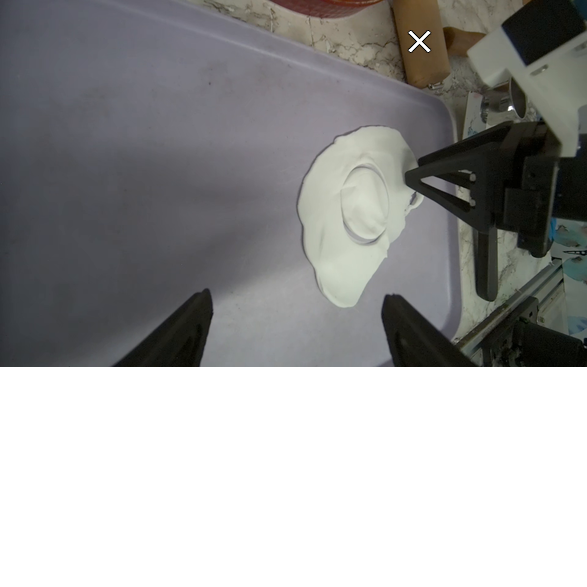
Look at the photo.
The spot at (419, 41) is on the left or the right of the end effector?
Right
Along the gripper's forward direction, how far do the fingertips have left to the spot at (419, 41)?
Around 0.196 m
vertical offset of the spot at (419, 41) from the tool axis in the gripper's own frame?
Up 0.119 m
